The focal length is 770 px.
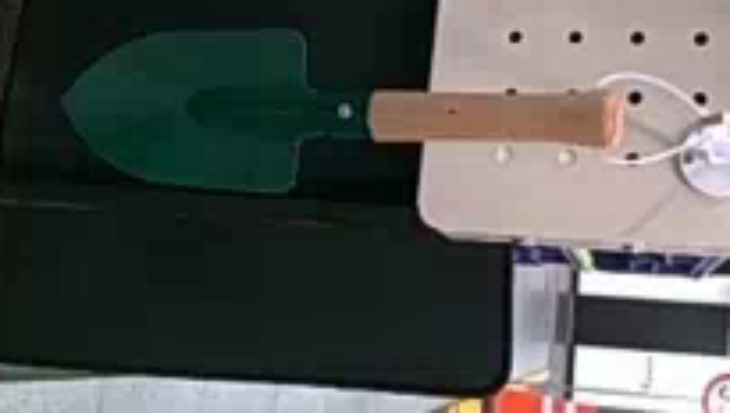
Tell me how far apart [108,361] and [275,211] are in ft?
0.429

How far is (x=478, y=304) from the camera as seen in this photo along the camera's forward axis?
1.268ft

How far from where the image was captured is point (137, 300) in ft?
1.446

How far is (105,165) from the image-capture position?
44.7 centimetres

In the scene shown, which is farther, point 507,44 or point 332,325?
point 332,325

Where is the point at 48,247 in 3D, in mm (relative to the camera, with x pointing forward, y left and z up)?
(459, 169, -21)

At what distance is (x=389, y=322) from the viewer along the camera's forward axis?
15.73 inches

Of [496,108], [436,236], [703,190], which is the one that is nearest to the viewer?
[496,108]

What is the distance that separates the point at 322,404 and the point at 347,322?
2.275 metres

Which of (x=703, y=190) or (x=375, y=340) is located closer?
(x=703, y=190)

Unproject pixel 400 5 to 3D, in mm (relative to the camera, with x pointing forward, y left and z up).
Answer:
(402, -19, 106)

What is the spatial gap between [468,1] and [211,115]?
5.58 inches

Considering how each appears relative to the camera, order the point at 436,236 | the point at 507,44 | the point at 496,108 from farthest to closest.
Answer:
the point at 436,236, the point at 507,44, the point at 496,108

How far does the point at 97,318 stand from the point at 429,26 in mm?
236

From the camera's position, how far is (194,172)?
30.5 cm

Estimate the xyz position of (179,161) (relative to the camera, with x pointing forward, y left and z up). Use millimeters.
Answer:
(306, 68, 17)

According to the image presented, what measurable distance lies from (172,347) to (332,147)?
137 mm

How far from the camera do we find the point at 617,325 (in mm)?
4208

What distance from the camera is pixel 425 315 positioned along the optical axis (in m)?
0.394

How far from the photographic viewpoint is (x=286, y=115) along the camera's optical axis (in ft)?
0.952

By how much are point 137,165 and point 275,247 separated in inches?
4.83

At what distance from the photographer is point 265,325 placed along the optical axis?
41.9 cm

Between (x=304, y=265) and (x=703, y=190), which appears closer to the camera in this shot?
(x=703, y=190)
